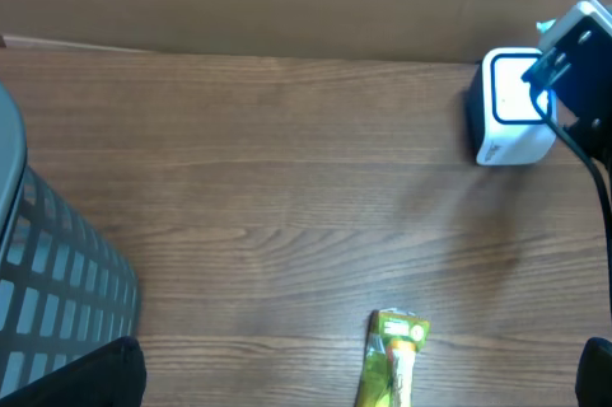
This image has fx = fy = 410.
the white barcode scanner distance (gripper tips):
44.6 centimeters
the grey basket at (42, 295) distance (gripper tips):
25.7 centimeters
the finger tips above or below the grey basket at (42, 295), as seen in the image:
below
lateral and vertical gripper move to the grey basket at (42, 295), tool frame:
left 19.8 centimeters, down 8.8 centimeters
